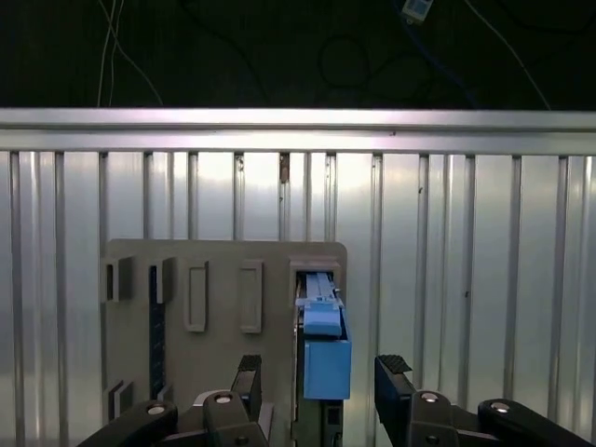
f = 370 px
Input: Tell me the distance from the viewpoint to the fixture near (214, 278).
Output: The depth is 12.4 inches.
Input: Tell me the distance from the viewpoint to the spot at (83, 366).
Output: The depth is 13.0 inches.
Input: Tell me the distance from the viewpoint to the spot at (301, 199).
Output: The depth is 12.7 inches.
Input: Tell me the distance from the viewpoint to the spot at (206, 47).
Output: The depth is 45.2 inches.
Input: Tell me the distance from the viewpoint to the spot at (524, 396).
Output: The depth is 12.7 inches.
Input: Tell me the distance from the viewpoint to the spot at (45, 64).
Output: The depth is 46.2 inches.
